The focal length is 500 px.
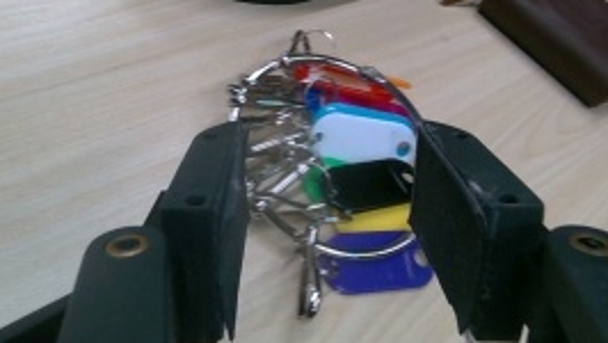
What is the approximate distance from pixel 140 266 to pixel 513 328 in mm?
57

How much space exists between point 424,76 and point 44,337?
22.7 centimetres

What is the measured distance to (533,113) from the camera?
28.0cm

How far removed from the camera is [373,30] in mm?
264

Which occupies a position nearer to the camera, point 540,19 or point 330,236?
point 330,236

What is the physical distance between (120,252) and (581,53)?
0.305m

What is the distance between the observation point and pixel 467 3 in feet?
1.049

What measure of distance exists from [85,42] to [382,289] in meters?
0.146

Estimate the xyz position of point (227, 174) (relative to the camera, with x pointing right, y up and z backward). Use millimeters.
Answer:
(-13, 0, -84)

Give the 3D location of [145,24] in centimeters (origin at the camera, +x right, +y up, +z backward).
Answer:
(-6.8, 6.3, -20.5)

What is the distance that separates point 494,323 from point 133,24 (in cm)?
18.0

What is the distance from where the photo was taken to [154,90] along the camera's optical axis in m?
0.189

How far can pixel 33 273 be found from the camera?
0.140 m

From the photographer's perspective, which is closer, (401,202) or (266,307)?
(266,307)

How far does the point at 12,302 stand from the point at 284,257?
3.26 inches

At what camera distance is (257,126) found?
0.194 m

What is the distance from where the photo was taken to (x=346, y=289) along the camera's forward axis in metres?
0.175

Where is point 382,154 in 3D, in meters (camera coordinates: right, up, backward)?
(0.032, 0.007, -0.205)

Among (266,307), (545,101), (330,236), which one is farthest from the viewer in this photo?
(545,101)

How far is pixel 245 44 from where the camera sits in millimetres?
221

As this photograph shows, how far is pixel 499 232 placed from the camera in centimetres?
7.4

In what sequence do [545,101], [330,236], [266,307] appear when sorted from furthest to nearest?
[545,101] → [330,236] → [266,307]

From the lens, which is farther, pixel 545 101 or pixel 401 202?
pixel 545 101
